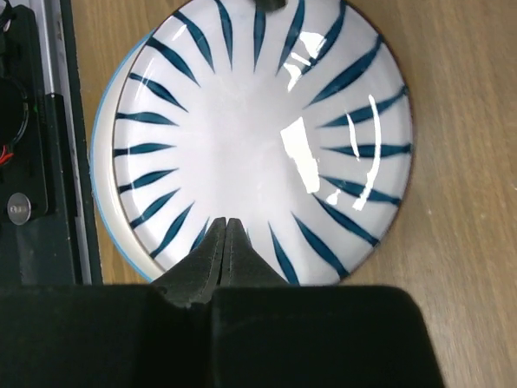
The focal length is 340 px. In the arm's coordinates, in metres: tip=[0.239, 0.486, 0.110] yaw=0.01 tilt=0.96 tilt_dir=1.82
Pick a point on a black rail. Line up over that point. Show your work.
Black rail: pixel (14, 145)
Going straight down, the gripper lands at: (270, 217)
Error right in the picture: about -0.249 m
Error up in the picture: about 0.065 m
Picture right, in the arm's axes = (cos(yaw), sin(yaw)) = (cos(0.01), sin(0.01)) = (1.000, 0.010)
Picture up, in the arm's axes = (-sin(yaw), cos(yaw)) = (-0.010, 1.000)
Move = error right * picture right + error up * picture up = -0.249 * (1.000, 0.010) + 0.065 * (-0.010, 1.000) = (-0.250, 0.063) m
New position = tip + move = (0.239, 0.486) + (-0.250, 0.063) = (-0.011, 0.549) m
Distance to move = sqrt((-0.250)^2 + 0.063^2) = 0.258 m
Lined up already (within 0.02 m)? 0.258 >= 0.02, so no
